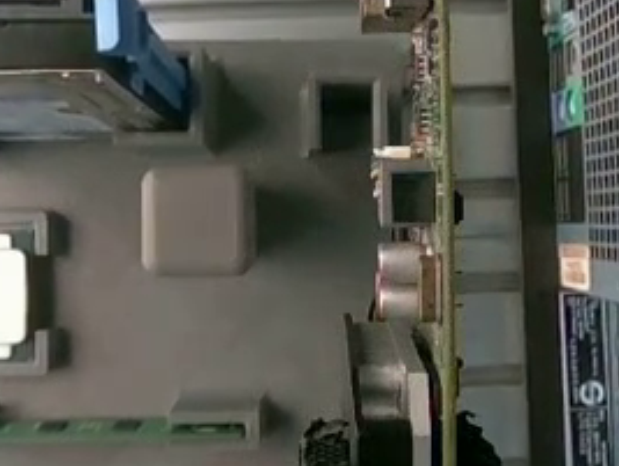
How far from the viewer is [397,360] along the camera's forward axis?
14.1 centimetres

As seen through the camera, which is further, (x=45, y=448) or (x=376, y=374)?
(x=45, y=448)

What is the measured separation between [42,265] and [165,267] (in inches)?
6.15

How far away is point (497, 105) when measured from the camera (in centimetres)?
38.8

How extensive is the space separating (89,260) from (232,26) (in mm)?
116

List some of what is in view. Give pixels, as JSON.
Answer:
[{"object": "gpu", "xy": [430, 230]}]

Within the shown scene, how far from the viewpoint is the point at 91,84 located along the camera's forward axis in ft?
0.821

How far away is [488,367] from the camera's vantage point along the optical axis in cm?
38.9

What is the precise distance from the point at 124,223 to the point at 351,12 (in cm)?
13.1

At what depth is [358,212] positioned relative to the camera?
1.263 feet

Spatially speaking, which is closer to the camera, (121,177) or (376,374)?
(376,374)

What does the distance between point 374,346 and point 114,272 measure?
0.830ft

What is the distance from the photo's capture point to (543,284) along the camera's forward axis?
372mm

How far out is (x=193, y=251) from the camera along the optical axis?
244mm

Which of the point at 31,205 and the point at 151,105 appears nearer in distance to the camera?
the point at 151,105

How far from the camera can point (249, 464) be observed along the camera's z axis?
38.4 centimetres

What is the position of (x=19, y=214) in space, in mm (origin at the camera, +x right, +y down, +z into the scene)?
(-117, -8, 376)

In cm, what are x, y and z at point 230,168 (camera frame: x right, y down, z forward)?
(-2.1, -1.8, 24.5)
